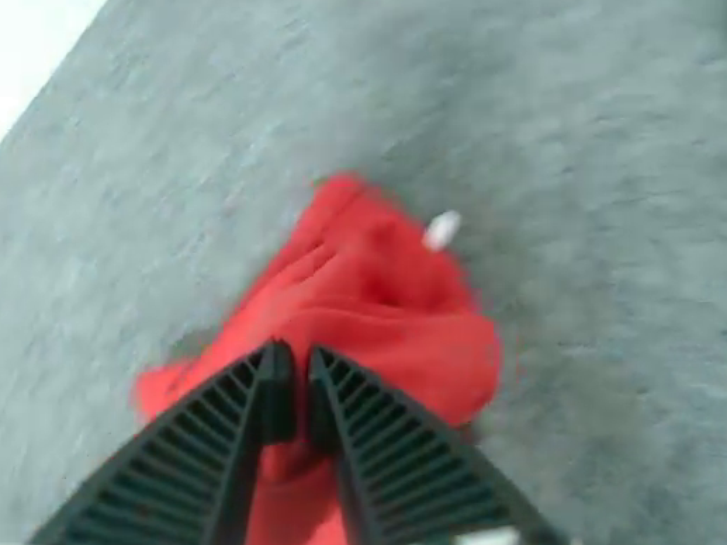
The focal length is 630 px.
does the spot at (236,433) sit closer to the lens than the spot at (535,285) does
Answer:
Yes.
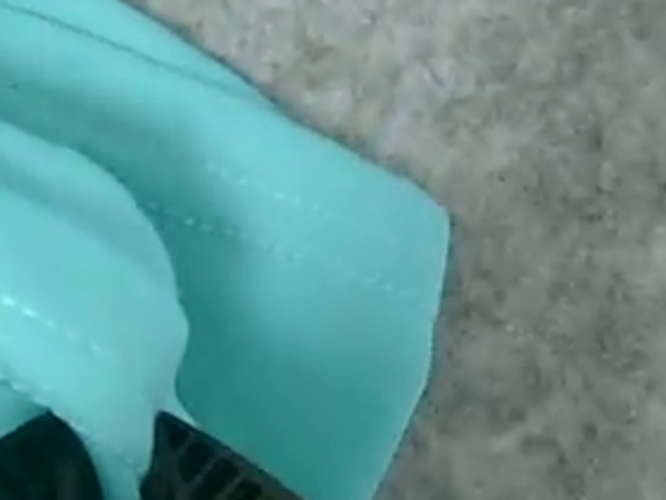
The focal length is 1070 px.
does the spot at (48,377) sit closer to the lens than the spot at (465,94) does
Answer:
Yes.
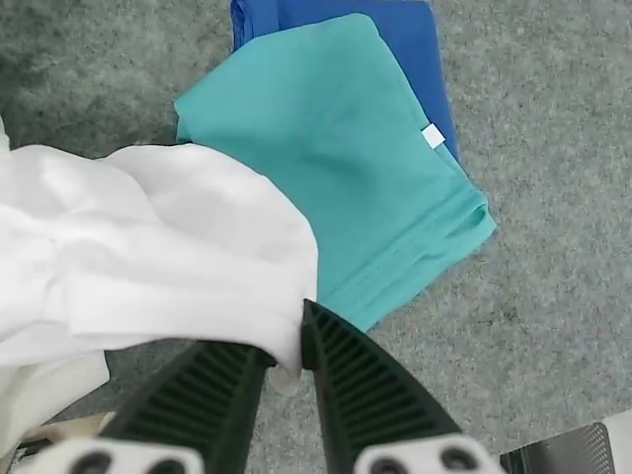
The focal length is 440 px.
does the blue shirt seen at (396,40) sit closer to the lens than the spot at (87,390) does
Answer:
No.
